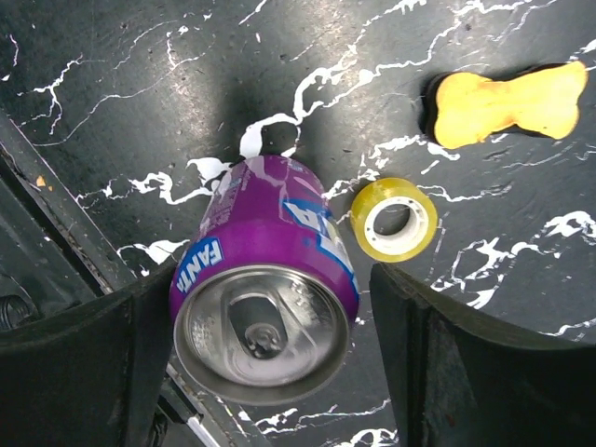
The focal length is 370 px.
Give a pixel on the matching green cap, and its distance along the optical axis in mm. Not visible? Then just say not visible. not visible
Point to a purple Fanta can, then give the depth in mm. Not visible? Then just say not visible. <265, 316>, 107 mm
